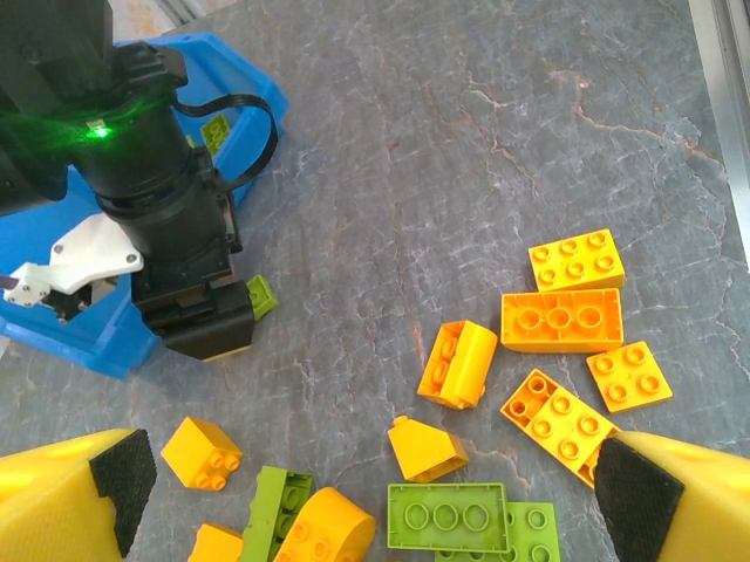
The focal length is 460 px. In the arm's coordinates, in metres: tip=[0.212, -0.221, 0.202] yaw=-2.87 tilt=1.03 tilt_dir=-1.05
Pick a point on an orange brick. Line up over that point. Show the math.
Orange brick: at (628, 377)
Going straight down, the gripper lands at: (516, 508)
Offset right in the image ≈ 0.069 m
Offset up in the image ≈ 0.060 m
Image right, in the arm's axes = (cos(yaw), sin(yaw)) = (cos(-2.87), sin(-2.87)) = (-0.963, -0.268)
Image up, in the arm's axes = (-sin(yaw), cos(yaw)) = (0.268, -0.963)
Move = offset right × image right + offset up × image up = 0.069 × (-0.963, -0.268) + 0.060 × (0.268, -0.963) = (-0.050, -0.076) m
Target = tip + move = (0.212, -0.221) + (-0.050, -0.076) = (0.162, -0.297) m
Distance to move = √((-0.050)² + (-0.076)²) = 0.091 m
Lined up before the move (within 0.02 m)? 0.091 ≥ 0.02, so no
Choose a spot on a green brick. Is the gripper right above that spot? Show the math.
Green brick: at (459, 518)
Going straight down, the gripper lands at: (516, 508)
Offset right in the image ≈ -0.029 m
Offset up in the image ≈ -0.004 m
Image right, in the arm's axes = (cos(yaw), sin(yaw)) = (cos(-2.87), sin(-2.87)) = (-0.963, -0.268)
Image up, in the arm's axes = (-sin(yaw), cos(yaw)) = (0.268, -0.963)
Move = offset right × image right + offset up × image up = -0.029 × (-0.963, -0.268) + (-0.004) × (0.268, -0.963) = (0.027, 0.012) m
Target = tip + move = (0.212, -0.221) + (0.027, 0.012) = (0.239, -0.209) m
Distance to move = √(0.027² + 0.012²) = 0.030 m
Lined up (within 0.02 m)? 0.030 ≥ 0.02, so no
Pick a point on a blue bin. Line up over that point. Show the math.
Blue bin: at (108, 340)
Going straight down, the gripper lands at: (516, 508)
Offset right in the image ≈ -0.293 m
Offset up in the image ≈ 0.128 m
Image right, in the arm's axes = (cos(yaw), sin(yaw)) = (cos(-2.87), sin(-2.87)) = (-0.963, -0.268)
Image up, in the arm's axes = (-sin(yaw), cos(yaw)) = (0.268, -0.963)
Move = offset right × image right + offset up × image up = -0.293 × (-0.963, -0.268) + 0.128 × (0.268, -0.963) = (0.316, -0.045) m
Target = tip + move = (0.212, -0.221) + (0.316, -0.045) = (0.528, -0.266) m
Distance to move = √(0.316² + (-0.045)²) = 0.319 m
Lined up before the move (within 0.02 m)? 0.319 ≥ 0.02, so no
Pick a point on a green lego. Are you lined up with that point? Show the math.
Green lego: at (261, 295)
Going straight down, the gripper lands at: (516, 508)
Offset right in the image ≈ -0.182 m
Offset up in the image ≈ 0.167 m
Image right, in the arm's axes = (cos(yaw), sin(yaw)) = (cos(-2.87), sin(-2.87)) = (-0.963, -0.268)
Image up, in the arm's axes = (-sin(yaw), cos(yaw)) = (0.268, -0.963)
Move = offset right × image right + offset up × image up = -0.182 × (-0.963, -0.268) + 0.167 × (0.268, -0.963) = (0.220, -0.112) m
Target = tip + move = (0.212, -0.221) + (0.220, -0.112) = (0.432, -0.333) m
Distance to move = √(0.220² + (-0.112)²) = 0.247 m
Lined up (within 0.02 m)? 0.247 ≥ 0.02, so no
